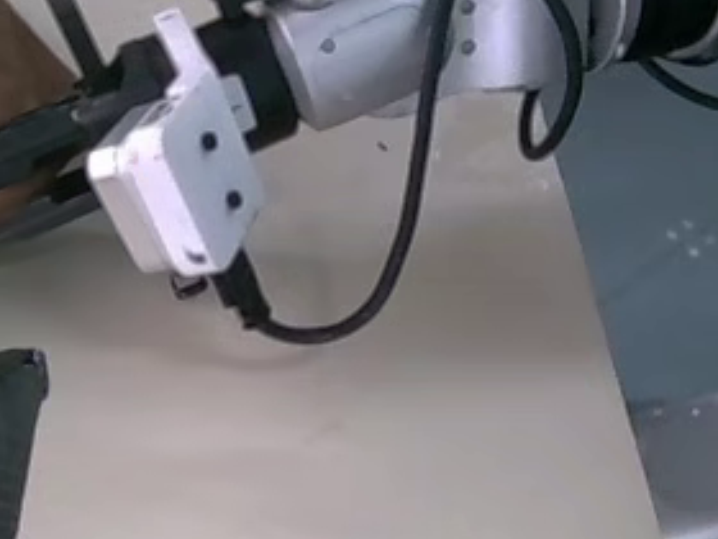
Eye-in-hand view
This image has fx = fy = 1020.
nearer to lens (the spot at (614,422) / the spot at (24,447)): The spot at (24,447)
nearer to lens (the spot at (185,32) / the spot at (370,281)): The spot at (185,32)
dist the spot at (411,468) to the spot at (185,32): 0.159m
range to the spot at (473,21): 0.340m
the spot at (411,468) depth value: 0.340m
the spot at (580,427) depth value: 0.370m
